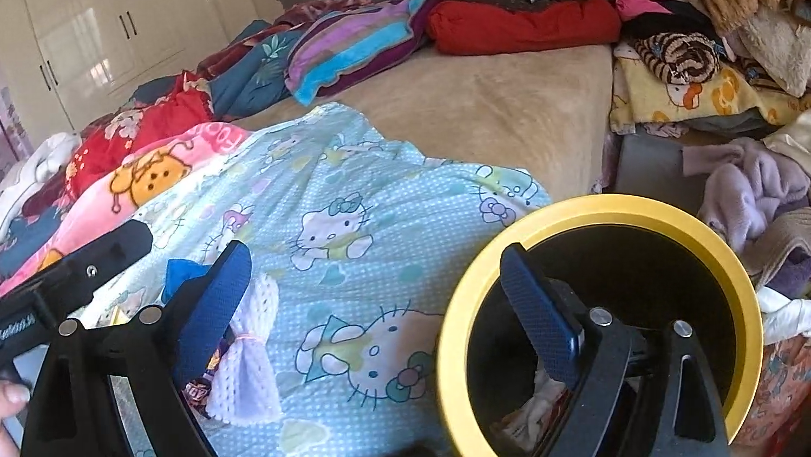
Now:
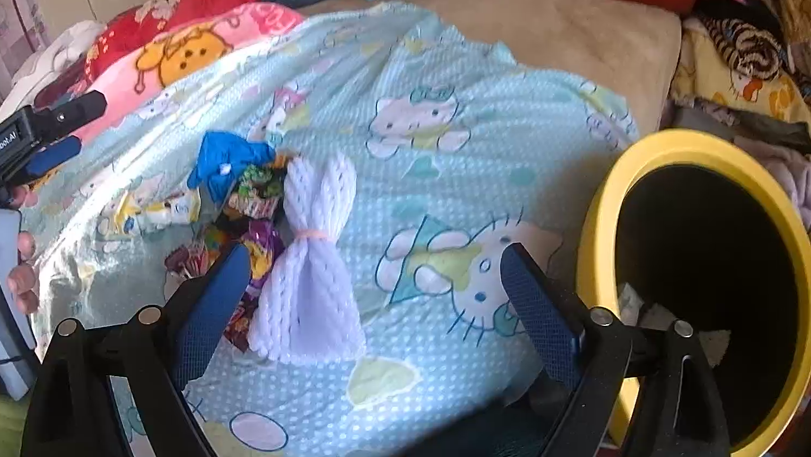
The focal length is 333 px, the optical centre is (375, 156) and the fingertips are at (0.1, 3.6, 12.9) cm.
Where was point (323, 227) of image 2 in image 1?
[252, 331]
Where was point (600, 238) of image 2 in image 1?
[448, 329]
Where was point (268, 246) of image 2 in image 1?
[217, 348]
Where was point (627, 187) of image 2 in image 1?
[488, 278]
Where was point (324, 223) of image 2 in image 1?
[253, 328]
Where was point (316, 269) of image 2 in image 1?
[248, 362]
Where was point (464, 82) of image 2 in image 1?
[371, 190]
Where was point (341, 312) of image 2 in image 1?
[264, 391]
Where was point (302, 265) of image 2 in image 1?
[240, 359]
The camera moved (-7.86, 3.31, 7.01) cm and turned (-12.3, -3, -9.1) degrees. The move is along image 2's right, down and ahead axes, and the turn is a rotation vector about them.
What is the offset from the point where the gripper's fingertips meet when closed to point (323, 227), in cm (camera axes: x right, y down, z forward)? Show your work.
Same point in image 1: (252, 331)
Lens distortion: too large to triangulate
Estimated depth ≈ 20.9 cm
Right of the camera ≈ -3.4 cm
Down from the camera ≈ 4.6 cm
From the fingertips = (right, down, depth) − fingertips = (-3.4, 4.6, 20.9) − (0.1, 3.6, 12.9) = (-3.5, 1.0, 8.0) cm
Between the fingers? no
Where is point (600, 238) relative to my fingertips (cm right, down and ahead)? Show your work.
Same point in image 1: (448, 329)
Lens distortion: too large to triangulate
Estimated depth ≈ 14.9 cm
Right of the camera ≈ 12.4 cm
Down from the camera ≈ 4.5 cm
From the fingertips = (right, down, depth) − fingertips = (12.4, 4.5, 14.9) − (0.1, 3.6, 12.9) = (12.3, 0.9, 2.0) cm
Between the fingers? no
